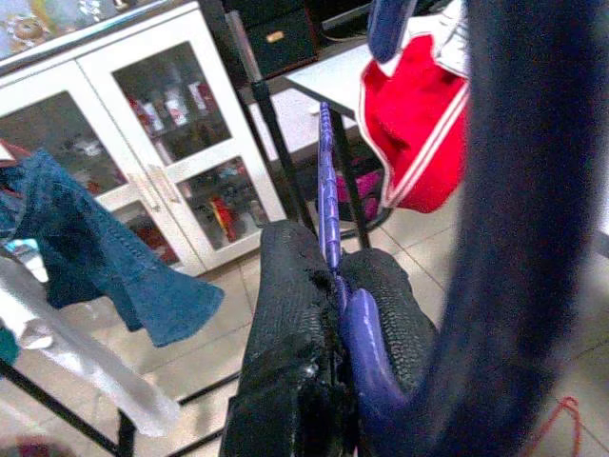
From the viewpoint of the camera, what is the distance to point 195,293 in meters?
0.680

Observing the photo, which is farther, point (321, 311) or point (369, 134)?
point (369, 134)

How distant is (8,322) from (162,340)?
0.232 m

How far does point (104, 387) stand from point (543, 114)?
0.890 meters

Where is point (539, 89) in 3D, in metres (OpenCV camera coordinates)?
(0.030, -0.017, 0.048)

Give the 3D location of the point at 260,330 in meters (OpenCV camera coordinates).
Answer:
(-0.007, 0.018, 0.063)

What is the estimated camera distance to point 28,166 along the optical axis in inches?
21.73

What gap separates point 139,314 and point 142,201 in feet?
2.335

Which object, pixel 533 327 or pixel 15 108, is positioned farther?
pixel 15 108

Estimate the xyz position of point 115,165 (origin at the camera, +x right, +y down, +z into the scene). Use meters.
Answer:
(-0.591, -0.187, 1.196)

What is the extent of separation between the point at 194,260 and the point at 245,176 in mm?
374

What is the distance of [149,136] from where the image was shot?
1.185 meters

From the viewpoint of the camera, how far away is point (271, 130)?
2.337 ft

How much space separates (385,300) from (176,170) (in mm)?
1250

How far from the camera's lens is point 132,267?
0.616m

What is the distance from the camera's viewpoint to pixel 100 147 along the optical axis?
3.815 feet

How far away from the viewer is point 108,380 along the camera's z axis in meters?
0.750

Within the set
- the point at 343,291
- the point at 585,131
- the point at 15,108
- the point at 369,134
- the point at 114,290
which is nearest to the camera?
the point at 585,131

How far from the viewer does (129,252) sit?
0.613 meters

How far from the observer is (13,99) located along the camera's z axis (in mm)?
1010

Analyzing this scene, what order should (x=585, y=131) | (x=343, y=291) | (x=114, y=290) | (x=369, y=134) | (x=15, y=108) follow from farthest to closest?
1. (x=15, y=108)
2. (x=114, y=290)
3. (x=369, y=134)
4. (x=343, y=291)
5. (x=585, y=131)

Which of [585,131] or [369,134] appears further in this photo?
[369,134]

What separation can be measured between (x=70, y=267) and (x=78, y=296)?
70mm
